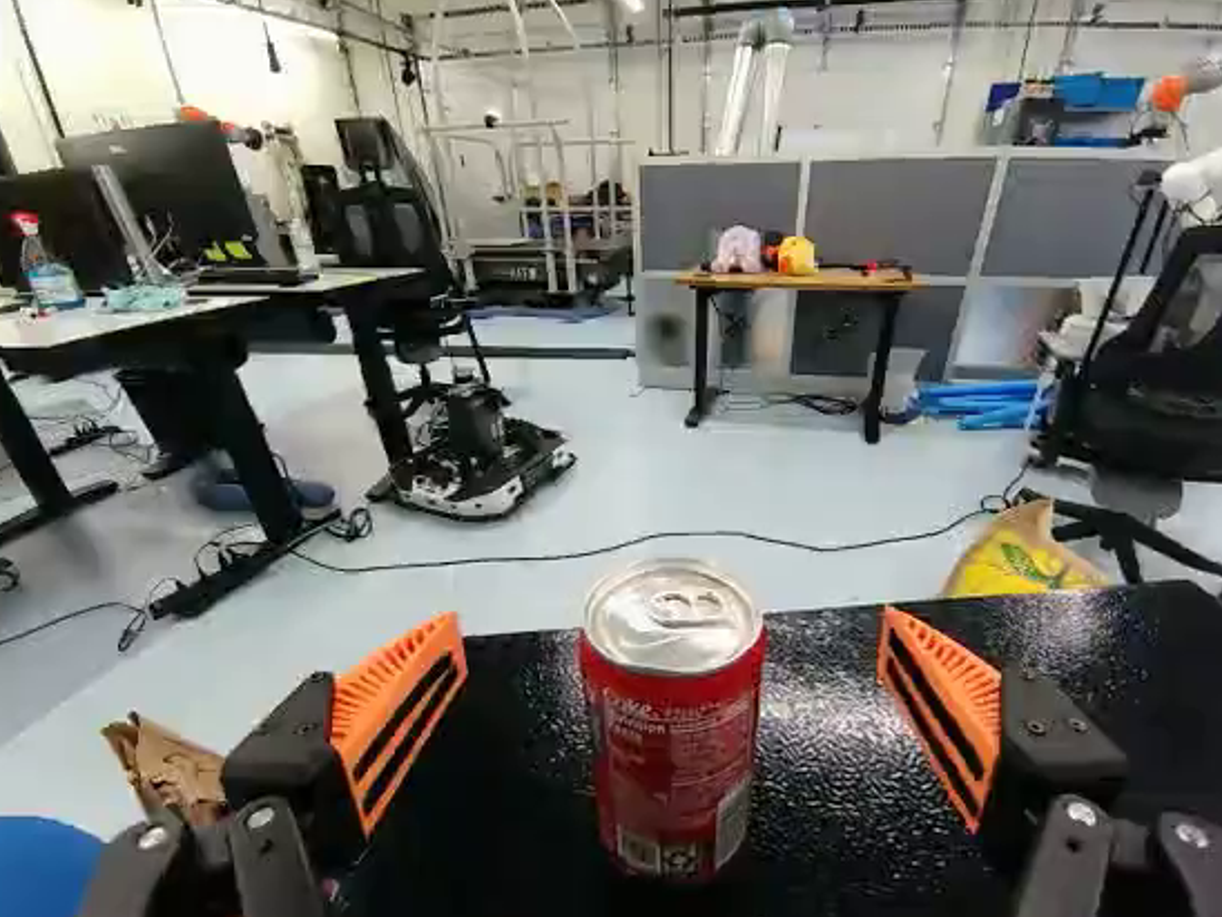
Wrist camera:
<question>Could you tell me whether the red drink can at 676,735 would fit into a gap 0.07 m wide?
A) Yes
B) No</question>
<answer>A) Yes</answer>
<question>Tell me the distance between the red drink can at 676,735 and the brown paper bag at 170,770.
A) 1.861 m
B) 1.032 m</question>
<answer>B) 1.032 m</answer>
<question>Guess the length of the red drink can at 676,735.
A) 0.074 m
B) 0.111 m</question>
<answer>B) 0.111 m</answer>
